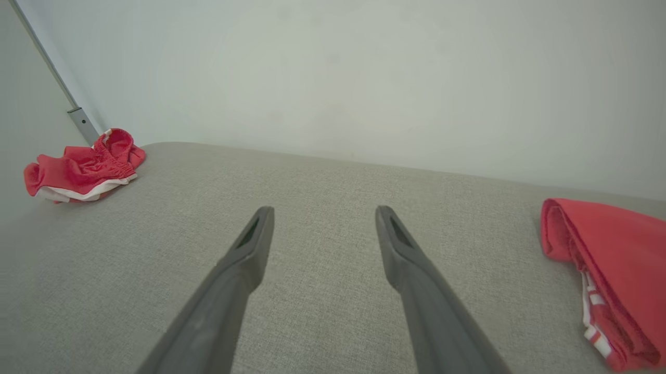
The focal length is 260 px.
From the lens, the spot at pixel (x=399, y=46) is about 42 cm away.
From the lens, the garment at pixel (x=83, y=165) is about 41 cm away.
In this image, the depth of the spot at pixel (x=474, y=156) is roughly 48 cm.
